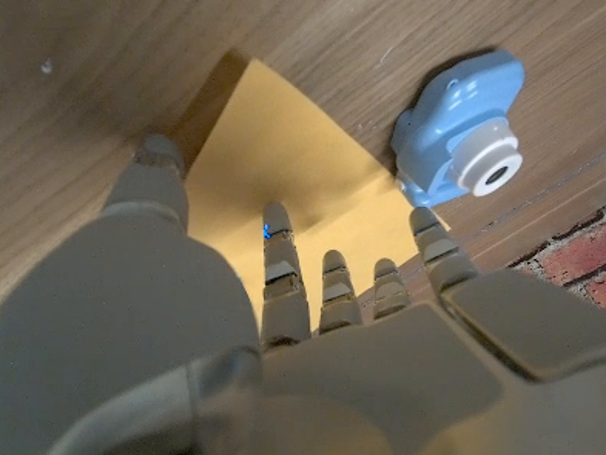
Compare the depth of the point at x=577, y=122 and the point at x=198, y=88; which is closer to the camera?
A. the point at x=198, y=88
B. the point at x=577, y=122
A. the point at x=198, y=88
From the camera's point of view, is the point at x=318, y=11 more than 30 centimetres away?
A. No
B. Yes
A. No
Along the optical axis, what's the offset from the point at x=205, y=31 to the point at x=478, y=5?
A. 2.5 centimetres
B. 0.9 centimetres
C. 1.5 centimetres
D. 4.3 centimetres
D. 4.3 centimetres
